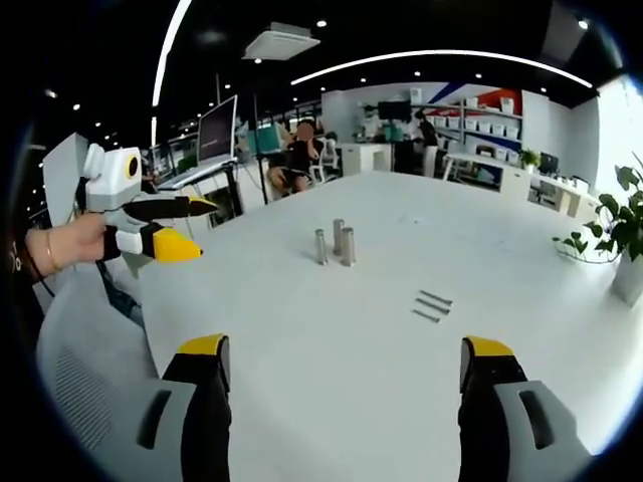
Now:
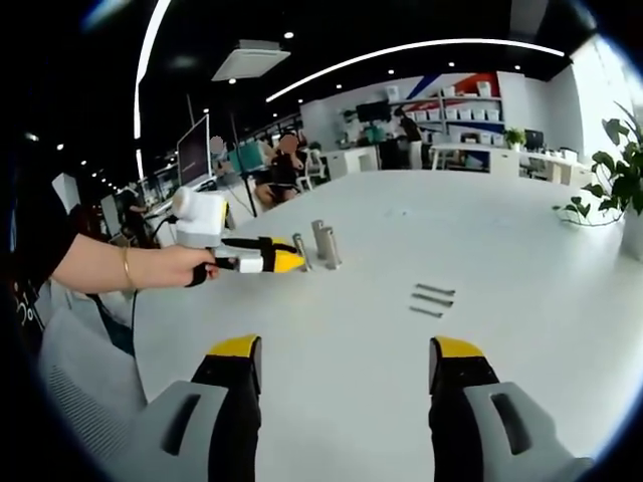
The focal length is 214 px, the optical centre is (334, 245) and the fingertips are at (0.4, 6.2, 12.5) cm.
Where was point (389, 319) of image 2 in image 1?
[394, 319]
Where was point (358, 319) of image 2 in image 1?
[367, 315]
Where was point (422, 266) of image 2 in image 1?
[427, 275]
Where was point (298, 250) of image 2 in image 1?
[318, 245]
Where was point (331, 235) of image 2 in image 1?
[351, 235]
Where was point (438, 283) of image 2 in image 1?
[439, 292]
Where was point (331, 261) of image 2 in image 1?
[346, 258]
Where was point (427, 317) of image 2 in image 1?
[427, 321]
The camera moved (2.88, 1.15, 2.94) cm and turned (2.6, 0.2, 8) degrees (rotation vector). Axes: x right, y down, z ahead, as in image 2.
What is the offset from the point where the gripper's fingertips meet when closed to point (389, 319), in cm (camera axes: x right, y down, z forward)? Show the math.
Same point in image 1: (394, 319)
Lens distortion: too large to triangulate
Depth: about 21.9 cm
Right of the camera: about 6.0 cm
Down from the camera: about 8.2 cm
From the fingertips = (right, down, depth) - fingertips = (6.0, 8.2, 21.9) - (0.4, 6.2, 12.5) = (5.6, 2.0, 9.4) cm
If I closed now, would that point be between the fingertips? no
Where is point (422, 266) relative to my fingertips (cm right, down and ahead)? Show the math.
Same point in image 1: (427, 275)
Lens distortion: small
Without the rotation = (427, 275) rotated by (-2.6, -0.2, -8) degrees = (431, 272)
Disparity in x = 431 - 422 = 9 px, too small to triangulate
Depth: about 29.0 cm
Right of the camera: about 12.7 cm
Down from the camera: about 3.1 cm
From the fingertips = (right, down, depth) - fingertips = (12.7, 3.1, 29.0) - (0.4, 6.2, 12.5) = (12.3, -3.1, 16.5) cm
If I closed now, would that point be between the fingertips? no
